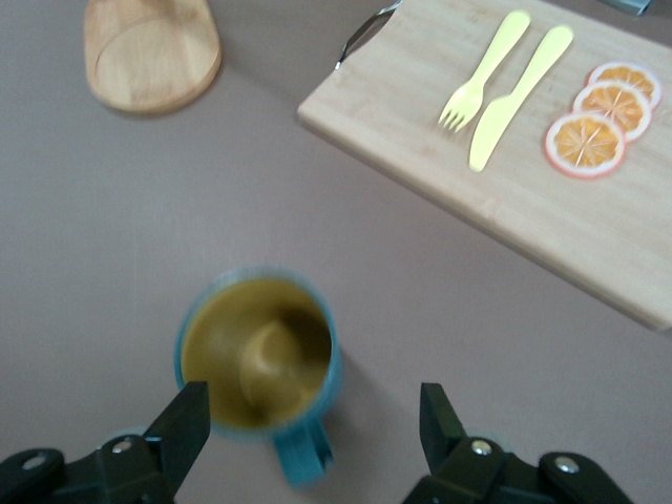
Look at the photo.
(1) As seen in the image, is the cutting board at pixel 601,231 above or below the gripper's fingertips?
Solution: In the image, the cutting board at pixel 601,231 is above the gripper's fingertips.
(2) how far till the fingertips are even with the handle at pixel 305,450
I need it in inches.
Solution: Approx. 2.1 in.
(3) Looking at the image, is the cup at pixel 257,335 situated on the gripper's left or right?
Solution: Going by the photo, left.
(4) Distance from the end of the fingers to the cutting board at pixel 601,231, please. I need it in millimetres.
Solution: Close to 254 mm.
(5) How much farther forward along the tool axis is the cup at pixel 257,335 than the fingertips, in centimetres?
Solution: 9.2 cm ahead.
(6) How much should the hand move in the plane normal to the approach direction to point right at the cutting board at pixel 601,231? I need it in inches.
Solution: It's 7.9 in right and 2.7 in up in the gripper's frame.
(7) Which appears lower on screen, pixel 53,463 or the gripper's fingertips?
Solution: Pixel 53,463 is lower in the image.
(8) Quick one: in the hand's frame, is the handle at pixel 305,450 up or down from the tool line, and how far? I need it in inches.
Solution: The up/down offset of the handle at pixel 305,450 from the tool axis, in the gripper's own frame, is 1.9 in down.
